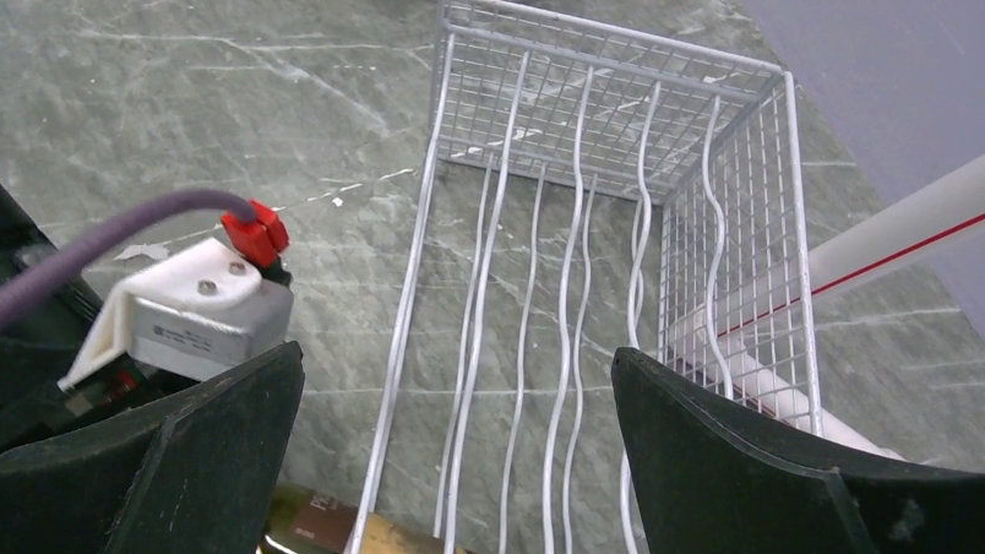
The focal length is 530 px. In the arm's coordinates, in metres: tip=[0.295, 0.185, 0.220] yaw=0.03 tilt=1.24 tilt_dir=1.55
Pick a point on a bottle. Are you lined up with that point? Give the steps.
Bottle: pixel (304, 542)
Spot straight below the gripper: (418, 436)
Offset right in the image ≈ -0.053 m
Offset up in the image ≈ -0.056 m
Image right, in the arm's axes = (cos(yaw), sin(yaw)) = (cos(0.03), sin(0.03)) = (1.000, 0.030)
Image up, in the arm's axes = (-sin(yaw), cos(yaw)) = (-0.030, 1.000)
Move = offset right × image right + offset up × image up = -0.053 × (1.000, 0.030) + (-0.056) × (-0.030, 1.000) = (-0.051, -0.058) m
Target = tip + move = (0.295, 0.185) + (-0.051, -0.058) = (0.244, 0.127) m
Length of the move = √((-0.051)² + (-0.058)²) = 0.077 m
Lined up (within 0.02 m)? 0.077 ≥ 0.02, so no
